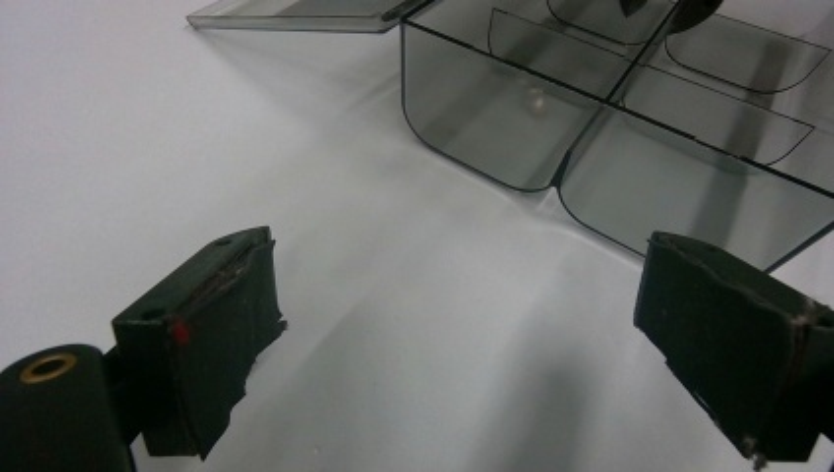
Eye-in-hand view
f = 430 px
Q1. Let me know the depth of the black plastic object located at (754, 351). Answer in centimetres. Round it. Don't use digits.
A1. Seven centimetres

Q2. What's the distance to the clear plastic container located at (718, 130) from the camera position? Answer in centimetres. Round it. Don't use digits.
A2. Seventeen centimetres

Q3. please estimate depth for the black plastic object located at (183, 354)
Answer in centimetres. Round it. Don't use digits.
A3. Seven centimetres

